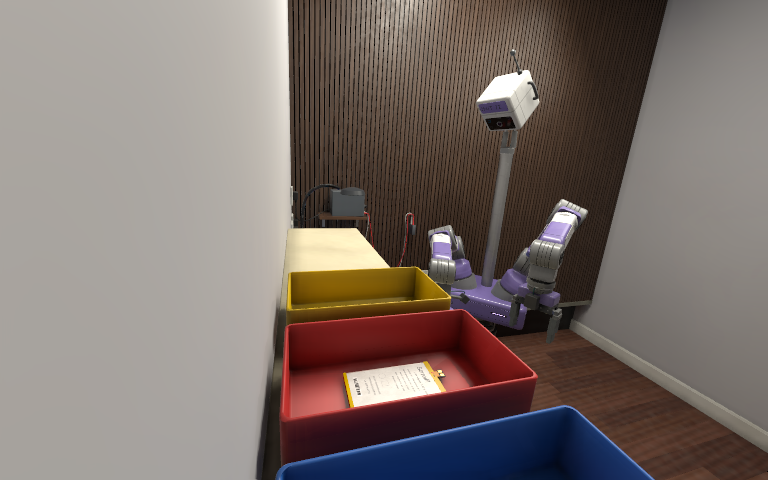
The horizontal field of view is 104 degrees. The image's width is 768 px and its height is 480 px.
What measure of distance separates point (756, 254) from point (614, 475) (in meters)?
2.29

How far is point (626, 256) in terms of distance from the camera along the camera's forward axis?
7.164 ft

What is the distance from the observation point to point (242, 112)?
14.1cm

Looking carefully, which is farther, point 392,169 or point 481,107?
point 392,169

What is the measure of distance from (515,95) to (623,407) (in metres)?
1.90

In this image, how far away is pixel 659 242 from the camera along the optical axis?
1.98 meters

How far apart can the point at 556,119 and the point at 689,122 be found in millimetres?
764

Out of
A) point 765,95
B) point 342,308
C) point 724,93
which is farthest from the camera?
point 724,93

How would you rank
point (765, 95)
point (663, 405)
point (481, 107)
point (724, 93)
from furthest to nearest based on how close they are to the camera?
1. point (663, 405)
2. point (724, 93)
3. point (765, 95)
4. point (481, 107)

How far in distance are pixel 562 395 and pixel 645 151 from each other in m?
1.72

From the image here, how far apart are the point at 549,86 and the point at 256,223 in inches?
86.42

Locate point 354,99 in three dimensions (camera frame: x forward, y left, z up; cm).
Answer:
(155.6, 15.3, 72.9)

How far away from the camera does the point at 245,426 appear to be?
0.14m

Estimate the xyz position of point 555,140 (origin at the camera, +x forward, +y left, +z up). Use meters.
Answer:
(1.954, -1.117, 0.648)

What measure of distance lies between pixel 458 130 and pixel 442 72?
0.32 m

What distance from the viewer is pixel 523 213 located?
2.03 meters

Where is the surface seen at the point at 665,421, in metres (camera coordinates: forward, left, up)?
(1.689, -1.585, -1.022)

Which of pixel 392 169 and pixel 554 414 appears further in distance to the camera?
pixel 392 169

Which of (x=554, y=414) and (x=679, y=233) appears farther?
(x=679, y=233)

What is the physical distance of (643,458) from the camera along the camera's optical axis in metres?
1.46

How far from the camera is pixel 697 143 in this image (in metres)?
1.79

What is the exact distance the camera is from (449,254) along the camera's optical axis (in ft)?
2.90

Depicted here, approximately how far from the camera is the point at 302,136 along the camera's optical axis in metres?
1.53
